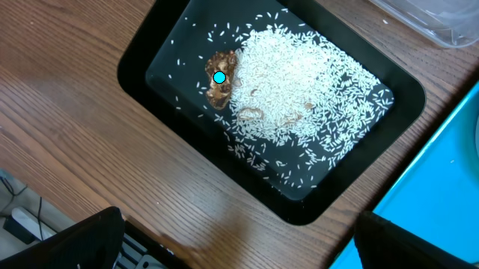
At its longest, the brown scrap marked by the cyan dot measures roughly 2 inches.
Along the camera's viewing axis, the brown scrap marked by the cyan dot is 10 inches out.
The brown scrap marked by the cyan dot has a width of 1 inch.
